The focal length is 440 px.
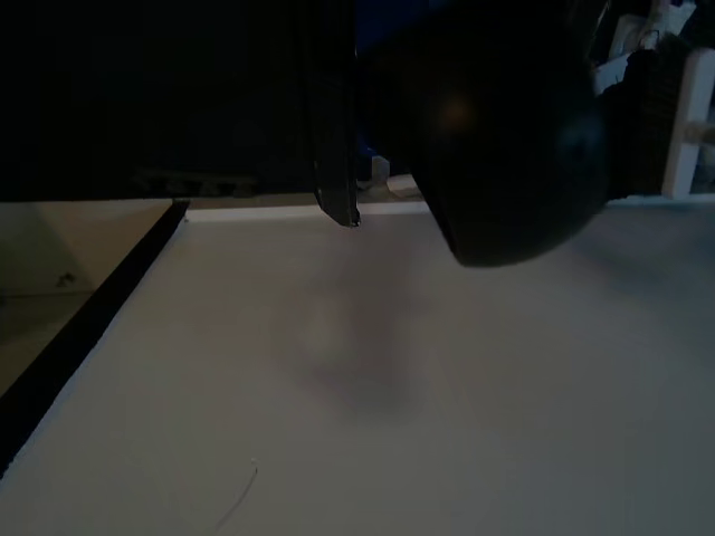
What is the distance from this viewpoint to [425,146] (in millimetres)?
86

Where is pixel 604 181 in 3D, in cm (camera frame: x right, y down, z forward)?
(5.1, -1.9, 8.8)

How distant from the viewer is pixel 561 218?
0.091 m

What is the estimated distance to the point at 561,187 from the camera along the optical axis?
0.086 m

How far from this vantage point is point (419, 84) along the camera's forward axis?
88mm

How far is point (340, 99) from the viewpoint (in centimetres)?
8.1

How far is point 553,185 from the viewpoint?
0.086 m

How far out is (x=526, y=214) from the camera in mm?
89

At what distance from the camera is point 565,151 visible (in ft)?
0.267

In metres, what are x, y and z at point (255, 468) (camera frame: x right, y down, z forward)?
(-0.049, 0.094, 0.214)

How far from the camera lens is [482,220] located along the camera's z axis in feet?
0.284

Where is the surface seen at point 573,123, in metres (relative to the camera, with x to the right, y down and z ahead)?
(0.040, -0.028, 0.080)
